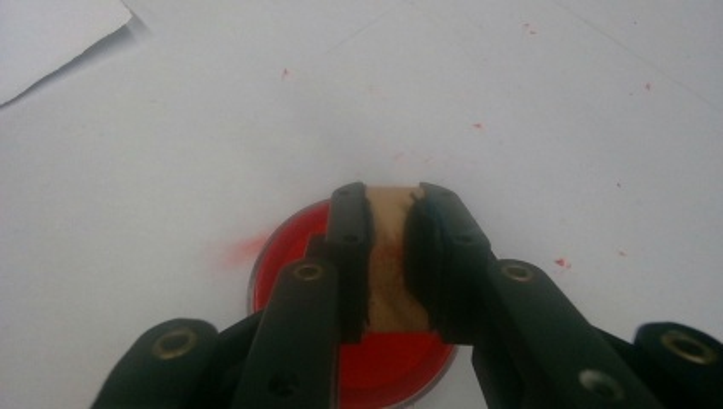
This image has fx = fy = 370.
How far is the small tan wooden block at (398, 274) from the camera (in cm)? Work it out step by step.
True size ≈ 4.0 cm
Edge pixels: (398, 186), (398, 331)
Size in pixels = 331 - 186 = 145 px
Distance from the camera = focal length · true size / size in pixels = 370 · 4.0 / 145 = 10.2 cm
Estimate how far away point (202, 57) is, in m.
0.188
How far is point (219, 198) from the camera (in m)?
0.160
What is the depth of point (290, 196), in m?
0.163
